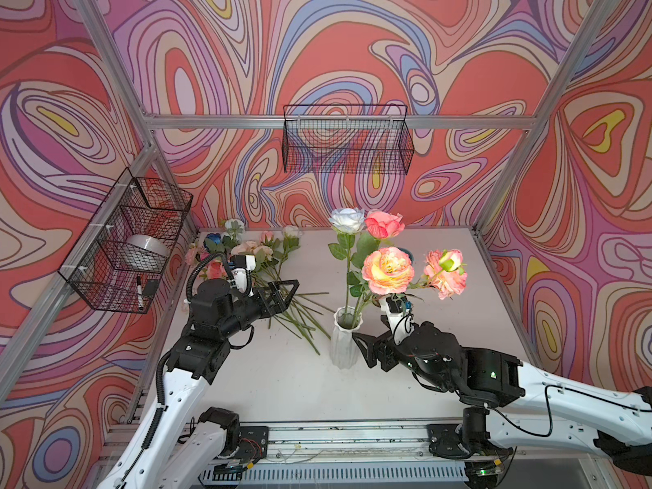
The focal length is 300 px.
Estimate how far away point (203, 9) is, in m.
0.74
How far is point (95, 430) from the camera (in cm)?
71.2
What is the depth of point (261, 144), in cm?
100.7
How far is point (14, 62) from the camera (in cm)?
54.8
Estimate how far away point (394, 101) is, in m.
0.92
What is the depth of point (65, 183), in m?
0.65
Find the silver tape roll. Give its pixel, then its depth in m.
(147, 244), 0.744 m
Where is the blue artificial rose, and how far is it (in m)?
(215, 237), 1.081 m
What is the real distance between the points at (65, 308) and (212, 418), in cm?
39.8
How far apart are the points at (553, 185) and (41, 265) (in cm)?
128.7
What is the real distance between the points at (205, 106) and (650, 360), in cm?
126.5
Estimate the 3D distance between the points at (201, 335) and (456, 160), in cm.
100.3
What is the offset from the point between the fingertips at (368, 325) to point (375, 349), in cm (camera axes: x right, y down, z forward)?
-0.1, 2.5, -9.4
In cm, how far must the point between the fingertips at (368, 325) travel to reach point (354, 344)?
9.9
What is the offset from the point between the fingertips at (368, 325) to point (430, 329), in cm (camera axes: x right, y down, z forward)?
7.3, -3.5, -18.4
